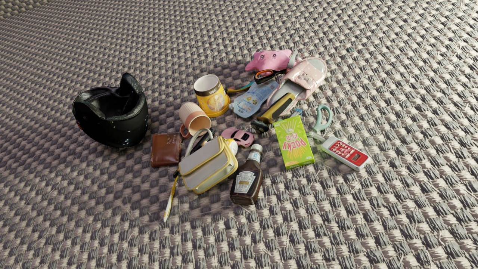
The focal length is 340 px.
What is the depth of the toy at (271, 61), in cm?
129.0
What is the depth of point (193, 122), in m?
1.15
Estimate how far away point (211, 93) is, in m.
1.17
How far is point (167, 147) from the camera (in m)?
1.14
